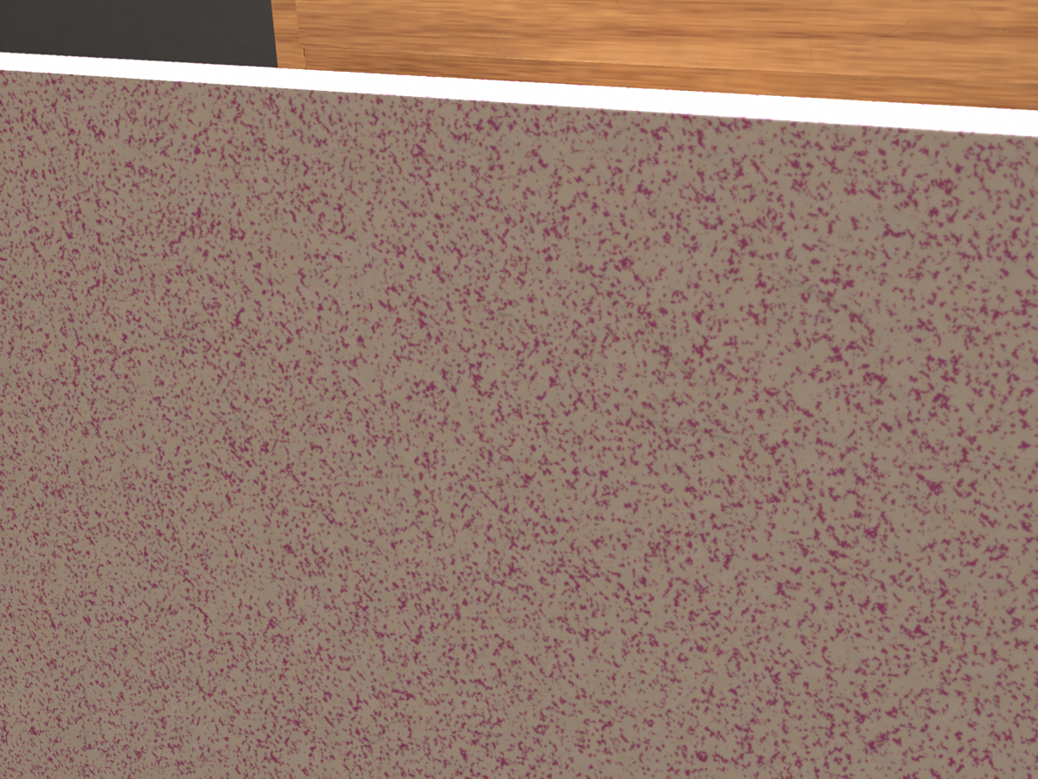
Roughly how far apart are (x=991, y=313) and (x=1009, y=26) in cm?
34.2

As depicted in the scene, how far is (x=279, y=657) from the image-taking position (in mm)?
438

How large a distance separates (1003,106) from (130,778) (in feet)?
1.238

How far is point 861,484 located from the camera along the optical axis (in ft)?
1.066

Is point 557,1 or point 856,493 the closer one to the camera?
point 856,493

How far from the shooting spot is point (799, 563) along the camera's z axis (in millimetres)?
338

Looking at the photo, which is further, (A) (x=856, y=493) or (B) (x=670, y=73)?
(B) (x=670, y=73)

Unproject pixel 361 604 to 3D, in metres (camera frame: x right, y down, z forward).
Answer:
(-0.037, 0.050, 0.414)

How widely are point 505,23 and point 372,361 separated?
0.378 metres

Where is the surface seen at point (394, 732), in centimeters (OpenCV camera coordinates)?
(-3.0, 8.1, 42.1)

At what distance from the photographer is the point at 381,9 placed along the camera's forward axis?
0.774 metres

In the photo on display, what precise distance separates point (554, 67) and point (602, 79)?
2.5cm

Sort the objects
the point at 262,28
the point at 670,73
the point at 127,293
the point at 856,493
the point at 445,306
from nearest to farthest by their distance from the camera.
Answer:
the point at 856,493
the point at 445,306
the point at 127,293
the point at 670,73
the point at 262,28

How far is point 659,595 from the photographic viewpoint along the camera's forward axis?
0.361 metres

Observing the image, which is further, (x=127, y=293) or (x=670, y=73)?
(x=670, y=73)

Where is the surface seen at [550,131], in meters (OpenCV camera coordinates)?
(0.006, -0.050, 0.342)

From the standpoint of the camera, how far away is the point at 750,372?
33.2 cm

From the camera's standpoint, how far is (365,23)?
782mm

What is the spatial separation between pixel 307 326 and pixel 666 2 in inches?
13.30

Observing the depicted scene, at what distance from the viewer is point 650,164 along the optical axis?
0.331 metres

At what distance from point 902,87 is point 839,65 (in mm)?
25

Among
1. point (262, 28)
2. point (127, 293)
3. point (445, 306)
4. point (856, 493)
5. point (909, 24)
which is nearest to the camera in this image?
point (856, 493)

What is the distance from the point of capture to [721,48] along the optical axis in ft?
2.231
